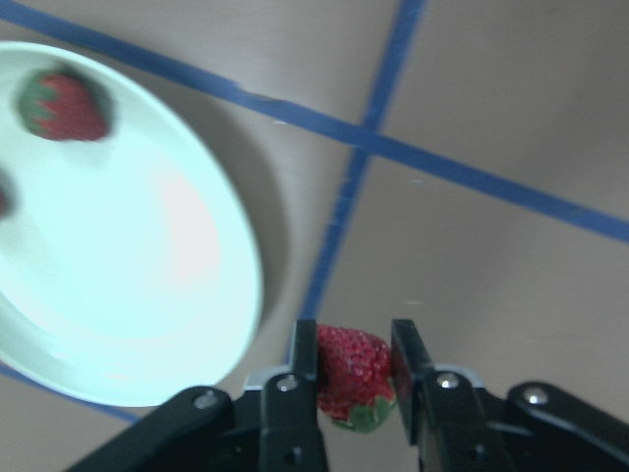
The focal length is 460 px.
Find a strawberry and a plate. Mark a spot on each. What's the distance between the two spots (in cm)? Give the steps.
Strawberry: pixel (355, 388), depth ≈ 14.6 cm
Plate: pixel (132, 274), depth ≈ 25.3 cm
Difference across the image ≈ 11.8 cm
Depth difference = 25.3 - 14.6 = 10.7 cm
Distance = √(difference across the image² + depth difference²) = √(11.8² + 10.7²) = 15.9 cm
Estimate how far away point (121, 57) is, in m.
0.211
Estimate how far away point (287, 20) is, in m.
0.194
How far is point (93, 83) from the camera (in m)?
0.203
